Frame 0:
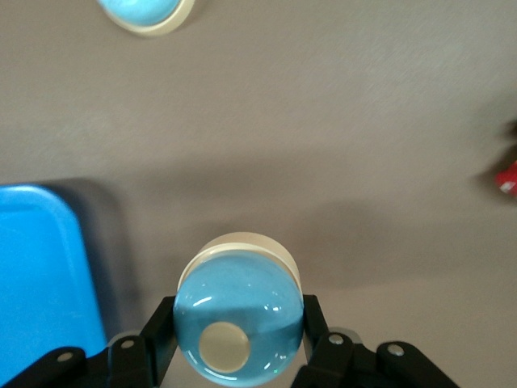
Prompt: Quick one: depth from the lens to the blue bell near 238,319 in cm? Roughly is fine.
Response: 12 centimeters.

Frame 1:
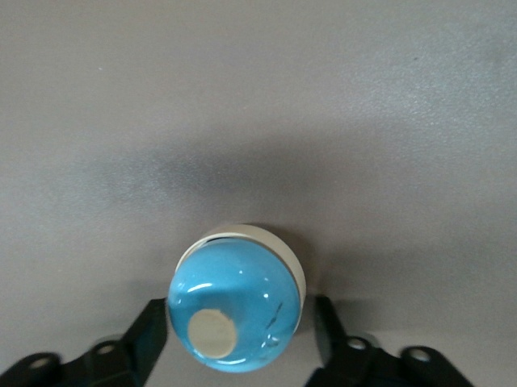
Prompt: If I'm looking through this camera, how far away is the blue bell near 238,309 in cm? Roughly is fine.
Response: 12 centimeters.

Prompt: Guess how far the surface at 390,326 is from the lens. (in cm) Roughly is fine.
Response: 15 centimeters.

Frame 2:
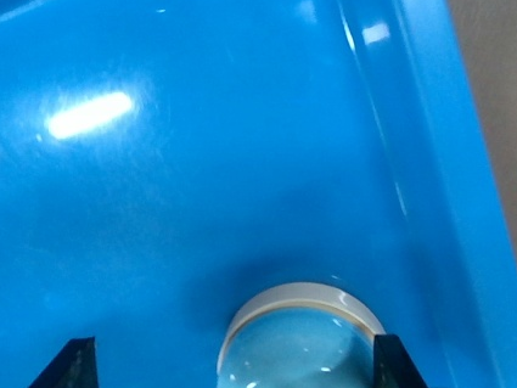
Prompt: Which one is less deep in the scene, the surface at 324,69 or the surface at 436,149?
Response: The surface at 436,149.

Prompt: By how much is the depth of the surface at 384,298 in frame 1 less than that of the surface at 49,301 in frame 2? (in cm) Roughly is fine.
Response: 5 centimeters.

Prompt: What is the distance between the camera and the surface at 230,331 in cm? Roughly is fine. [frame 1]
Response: 12 centimeters.

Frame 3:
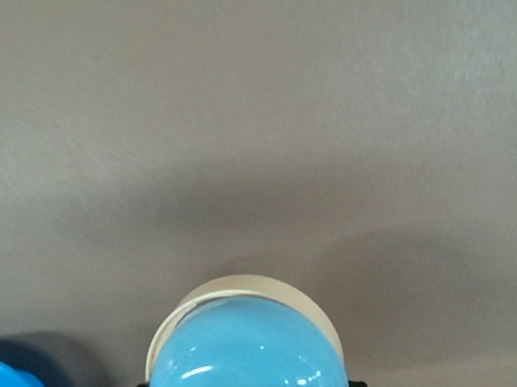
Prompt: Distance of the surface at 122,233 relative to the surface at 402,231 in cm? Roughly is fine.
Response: 13 centimeters.

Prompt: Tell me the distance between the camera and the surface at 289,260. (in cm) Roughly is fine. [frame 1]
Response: 15 centimeters.

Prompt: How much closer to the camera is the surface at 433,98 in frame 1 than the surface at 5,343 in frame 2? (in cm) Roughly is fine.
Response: 7 centimeters.

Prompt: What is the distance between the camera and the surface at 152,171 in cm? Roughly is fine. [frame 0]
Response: 23 centimeters.

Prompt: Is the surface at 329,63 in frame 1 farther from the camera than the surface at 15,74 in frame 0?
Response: No.

